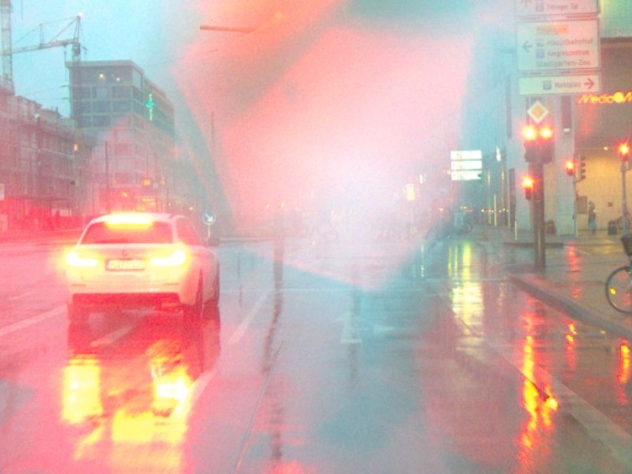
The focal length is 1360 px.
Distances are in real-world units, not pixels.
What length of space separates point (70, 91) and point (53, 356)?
1633cm

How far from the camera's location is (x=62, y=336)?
1825 centimetres

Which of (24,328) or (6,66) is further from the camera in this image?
(6,66)

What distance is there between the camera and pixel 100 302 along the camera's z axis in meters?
18.3

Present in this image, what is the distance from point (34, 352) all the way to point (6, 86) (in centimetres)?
1642

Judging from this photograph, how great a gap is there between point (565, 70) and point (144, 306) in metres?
17.2

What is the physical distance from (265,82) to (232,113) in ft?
6.70

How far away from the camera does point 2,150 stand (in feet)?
109

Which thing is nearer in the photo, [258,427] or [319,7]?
[258,427]

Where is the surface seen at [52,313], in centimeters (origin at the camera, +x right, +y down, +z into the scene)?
(-350, 96, 1826)

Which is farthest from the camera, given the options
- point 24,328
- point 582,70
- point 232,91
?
point 232,91

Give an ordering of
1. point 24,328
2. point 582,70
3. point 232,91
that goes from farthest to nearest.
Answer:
point 232,91 → point 582,70 → point 24,328

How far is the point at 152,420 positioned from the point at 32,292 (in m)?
2.29

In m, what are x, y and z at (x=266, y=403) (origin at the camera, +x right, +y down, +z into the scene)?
(-0.66, 2.15, 18.41)

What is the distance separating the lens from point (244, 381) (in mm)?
18458

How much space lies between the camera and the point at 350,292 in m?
79.3

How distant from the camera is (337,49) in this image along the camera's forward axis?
33092 mm

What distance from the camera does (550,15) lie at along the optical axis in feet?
107

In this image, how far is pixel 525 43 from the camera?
32.7 meters

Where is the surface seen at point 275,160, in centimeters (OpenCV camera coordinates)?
(-185, -335, 6227)

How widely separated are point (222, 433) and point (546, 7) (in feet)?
58.4

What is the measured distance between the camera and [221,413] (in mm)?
18412
